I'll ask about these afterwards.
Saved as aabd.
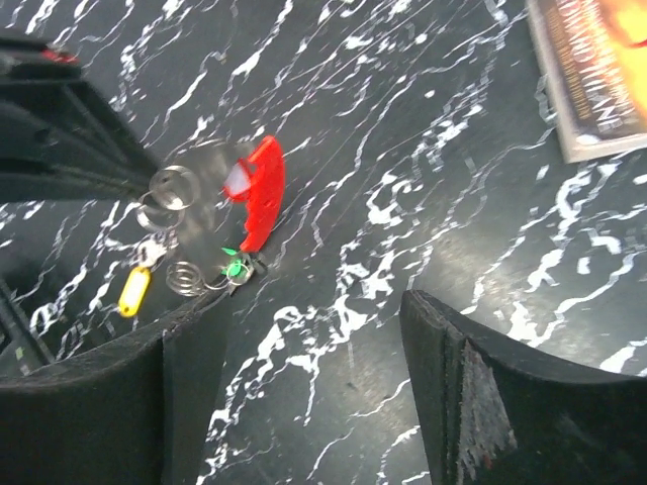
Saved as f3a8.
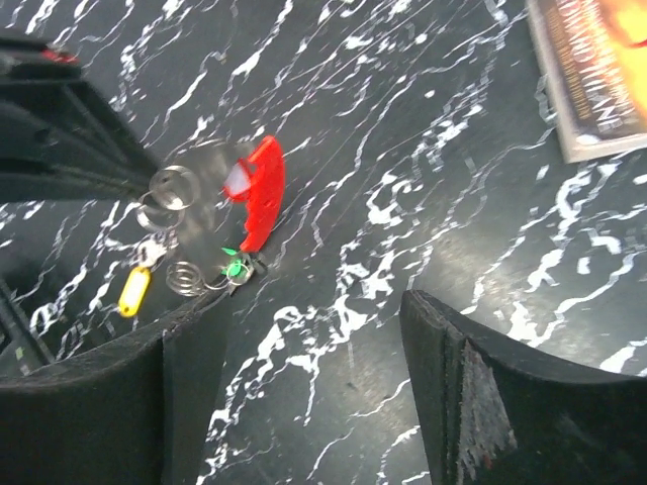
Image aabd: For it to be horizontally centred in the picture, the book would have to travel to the left.
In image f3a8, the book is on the right.
